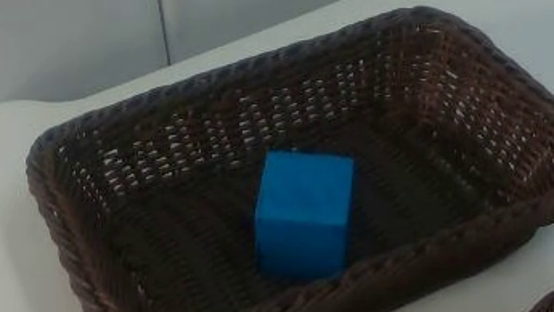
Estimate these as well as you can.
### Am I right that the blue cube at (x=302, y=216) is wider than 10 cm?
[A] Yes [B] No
[B]

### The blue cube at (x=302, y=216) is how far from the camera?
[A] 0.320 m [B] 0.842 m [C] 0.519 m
[C]

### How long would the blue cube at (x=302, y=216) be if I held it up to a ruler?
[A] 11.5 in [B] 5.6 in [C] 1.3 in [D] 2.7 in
[D]

